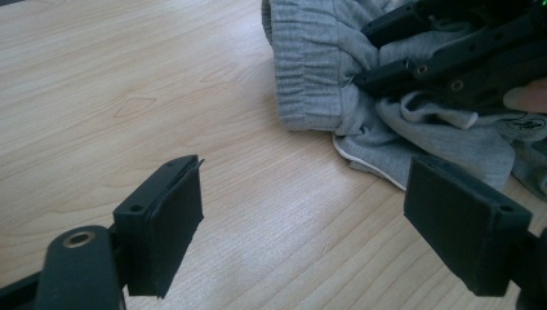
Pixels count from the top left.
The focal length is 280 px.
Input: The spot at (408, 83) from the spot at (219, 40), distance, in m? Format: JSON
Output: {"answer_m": 0.171}
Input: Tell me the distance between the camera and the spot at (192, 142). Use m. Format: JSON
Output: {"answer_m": 0.196}
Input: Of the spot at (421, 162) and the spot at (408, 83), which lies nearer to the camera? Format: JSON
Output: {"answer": "spot at (421, 162)"}
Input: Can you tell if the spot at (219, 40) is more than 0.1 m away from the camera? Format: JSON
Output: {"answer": true}
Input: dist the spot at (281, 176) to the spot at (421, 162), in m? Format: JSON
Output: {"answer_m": 0.106}
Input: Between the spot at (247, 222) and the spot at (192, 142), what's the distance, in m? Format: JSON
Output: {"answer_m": 0.070}
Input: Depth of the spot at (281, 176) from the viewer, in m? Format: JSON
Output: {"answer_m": 0.187}
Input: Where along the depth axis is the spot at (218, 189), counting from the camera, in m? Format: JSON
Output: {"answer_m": 0.179}
